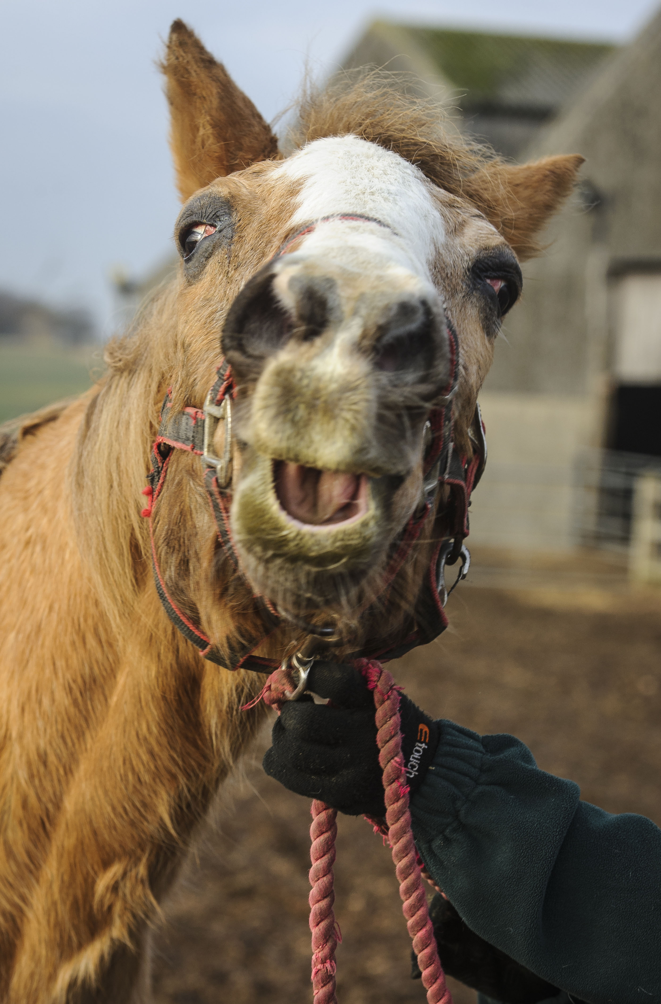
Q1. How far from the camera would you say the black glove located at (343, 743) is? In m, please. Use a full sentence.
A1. From the lens, the black glove located at (343, 743) is about 0.72 m away.

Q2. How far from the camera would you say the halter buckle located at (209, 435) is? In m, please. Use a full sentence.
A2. From the lens, the halter buckle located at (209, 435) is about 0.71 m away.

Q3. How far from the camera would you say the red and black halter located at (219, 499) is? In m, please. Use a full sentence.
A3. From the lens, the red and black halter located at (219, 499) is about 0.69 m away.

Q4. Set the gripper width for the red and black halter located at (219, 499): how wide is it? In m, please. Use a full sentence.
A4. The real-world width of the red and black halter located at (219, 499) is close to 0.22 m.

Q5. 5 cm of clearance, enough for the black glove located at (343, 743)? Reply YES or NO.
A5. NO

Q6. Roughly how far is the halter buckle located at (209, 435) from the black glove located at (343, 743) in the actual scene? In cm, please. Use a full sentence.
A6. Measured point to point, the halter buckle located at (209, 435) and the black glove located at (343, 743) are 23 cm apart.

